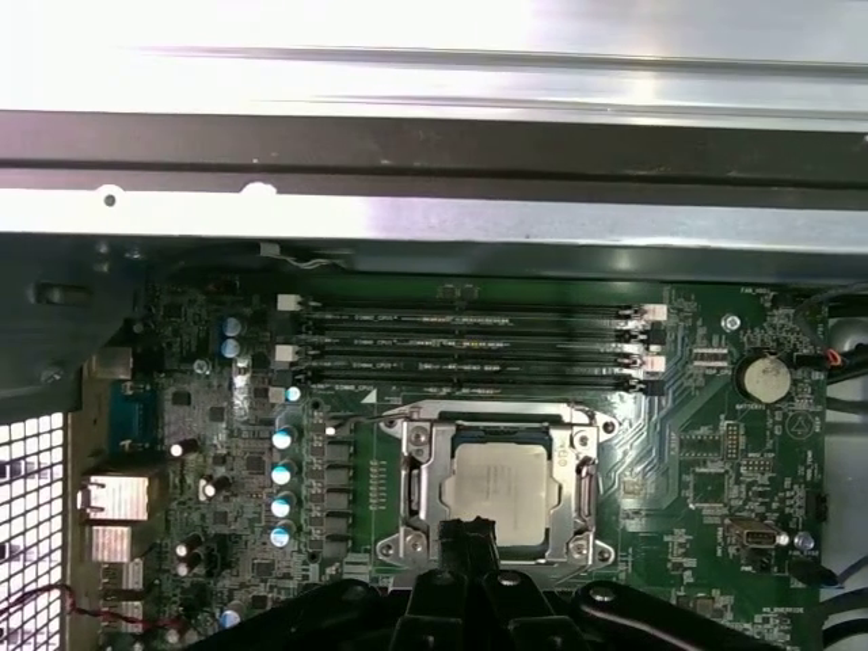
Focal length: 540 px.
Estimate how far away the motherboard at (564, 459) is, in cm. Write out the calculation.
True size ≈ 29.1 cm
Opposite edges: (152, 458), (822, 460)
Size in the image = √((822 - 152)² + (460 - 458)²) = 670 px
Depth = focal length × true size / size in the image = 540 × 29.1 / 670 = 23.5 cm
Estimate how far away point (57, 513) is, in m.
0.195
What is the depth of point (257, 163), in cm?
8.2
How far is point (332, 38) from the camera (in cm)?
24.5
